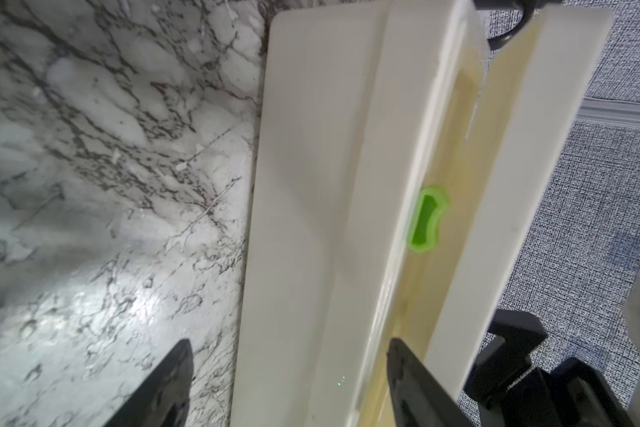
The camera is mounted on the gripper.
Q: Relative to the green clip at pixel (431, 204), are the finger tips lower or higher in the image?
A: lower
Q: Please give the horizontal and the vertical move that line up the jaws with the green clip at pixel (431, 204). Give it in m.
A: right: 0.05 m, up: 0.04 m
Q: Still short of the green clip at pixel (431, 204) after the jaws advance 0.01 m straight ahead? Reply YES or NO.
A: YES
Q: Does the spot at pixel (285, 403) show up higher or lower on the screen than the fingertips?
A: lower
